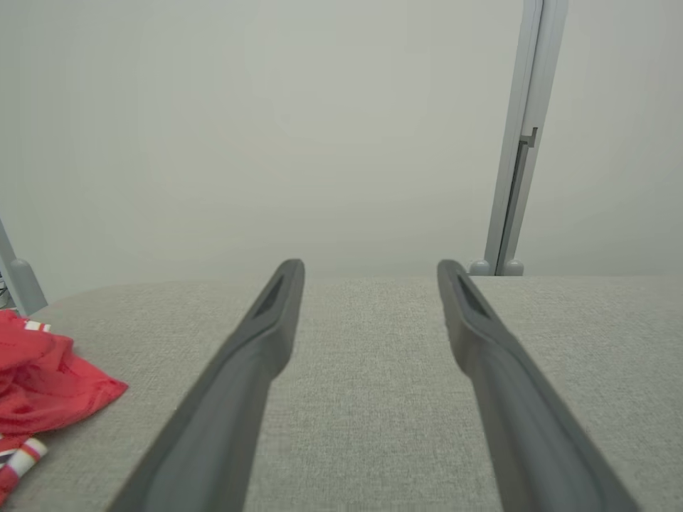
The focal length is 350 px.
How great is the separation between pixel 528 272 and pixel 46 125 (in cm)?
94.1

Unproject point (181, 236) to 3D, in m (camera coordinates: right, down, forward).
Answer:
(-0.310, -0.038, 0.712)

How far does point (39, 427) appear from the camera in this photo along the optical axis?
0.22 meters

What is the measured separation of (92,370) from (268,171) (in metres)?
0.43

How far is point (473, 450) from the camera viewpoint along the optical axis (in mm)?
200

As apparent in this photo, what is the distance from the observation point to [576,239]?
2.121 ft

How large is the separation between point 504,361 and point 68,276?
3.065ft

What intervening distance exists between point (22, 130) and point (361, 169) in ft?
1.96

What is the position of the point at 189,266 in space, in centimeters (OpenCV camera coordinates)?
(-30.6, 2.1, 74.1)

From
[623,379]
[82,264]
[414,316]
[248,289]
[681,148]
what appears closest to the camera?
[623,379]

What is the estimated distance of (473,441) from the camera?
0.20 metres

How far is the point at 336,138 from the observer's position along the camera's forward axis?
0.60 metres

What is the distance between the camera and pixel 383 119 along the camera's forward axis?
1.890ft

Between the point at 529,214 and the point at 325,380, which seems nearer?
the point at 325,380

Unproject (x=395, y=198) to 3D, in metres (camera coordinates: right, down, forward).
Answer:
(0.100, -0.106, 0.636)

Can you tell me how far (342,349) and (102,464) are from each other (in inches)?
6.54

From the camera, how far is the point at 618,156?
566mm

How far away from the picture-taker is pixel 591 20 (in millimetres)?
478

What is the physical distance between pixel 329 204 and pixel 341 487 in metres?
0.51

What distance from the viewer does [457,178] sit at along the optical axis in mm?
610

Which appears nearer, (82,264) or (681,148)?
(681,148)

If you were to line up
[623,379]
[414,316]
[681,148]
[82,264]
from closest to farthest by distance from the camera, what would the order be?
[623,379]
[414,316]
[681,148]
[82,264]

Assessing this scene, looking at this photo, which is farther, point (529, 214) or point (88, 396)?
point (529, 214)
